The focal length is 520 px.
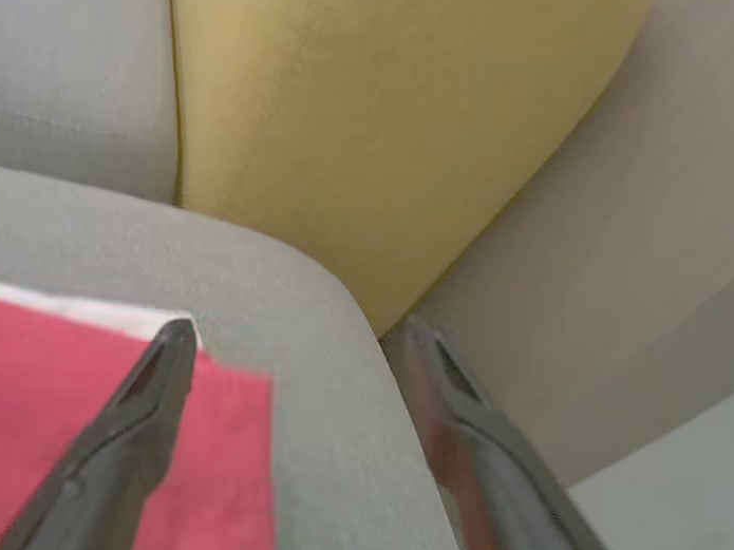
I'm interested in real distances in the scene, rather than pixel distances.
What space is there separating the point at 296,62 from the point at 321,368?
0.751ft

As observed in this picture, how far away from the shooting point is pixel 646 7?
0.456 meters

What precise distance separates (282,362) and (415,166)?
0.232 meters

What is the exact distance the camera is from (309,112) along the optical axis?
16.18 inches

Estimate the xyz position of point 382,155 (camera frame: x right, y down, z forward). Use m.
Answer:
(0.012, -0.100, 0.447)

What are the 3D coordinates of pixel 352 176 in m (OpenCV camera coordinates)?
(-0.014, -0.085, 0.455)

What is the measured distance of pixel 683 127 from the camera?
1.512 ft

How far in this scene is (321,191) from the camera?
1.501 ft

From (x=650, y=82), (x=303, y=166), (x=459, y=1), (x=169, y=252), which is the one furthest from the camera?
(x=650, y=82)

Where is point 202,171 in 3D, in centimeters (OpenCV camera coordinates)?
(-15.3, -9.7, 47.1)

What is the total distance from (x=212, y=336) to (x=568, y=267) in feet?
1.161

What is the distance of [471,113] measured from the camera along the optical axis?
17.46 inches

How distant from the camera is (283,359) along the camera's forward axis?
31.4 cm

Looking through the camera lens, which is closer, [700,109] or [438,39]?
[438,39]

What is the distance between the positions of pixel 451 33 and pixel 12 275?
0.334m

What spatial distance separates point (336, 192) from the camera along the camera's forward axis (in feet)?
1.518

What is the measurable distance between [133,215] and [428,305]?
387 millimetres

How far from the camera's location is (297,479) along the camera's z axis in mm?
251

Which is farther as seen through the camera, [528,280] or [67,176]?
[528,280]

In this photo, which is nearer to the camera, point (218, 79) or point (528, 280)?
point (218, 79)

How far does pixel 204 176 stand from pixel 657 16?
422 millimetres

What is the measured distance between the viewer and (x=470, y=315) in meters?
0.590

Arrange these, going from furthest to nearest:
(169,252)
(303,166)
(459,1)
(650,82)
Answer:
1. (650,82)
2. (303,166)
3. (459,1)
4. (169,252)
